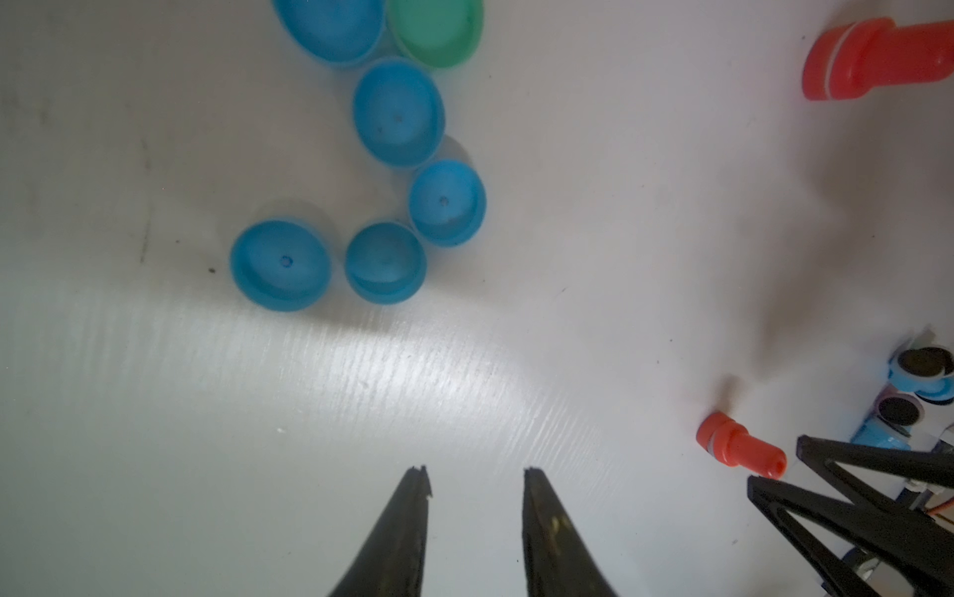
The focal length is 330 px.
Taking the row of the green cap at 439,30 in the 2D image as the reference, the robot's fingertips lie below it.
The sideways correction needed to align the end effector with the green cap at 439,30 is 0.010 metres to the left.
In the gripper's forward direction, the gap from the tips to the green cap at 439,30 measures 0.052 metres.
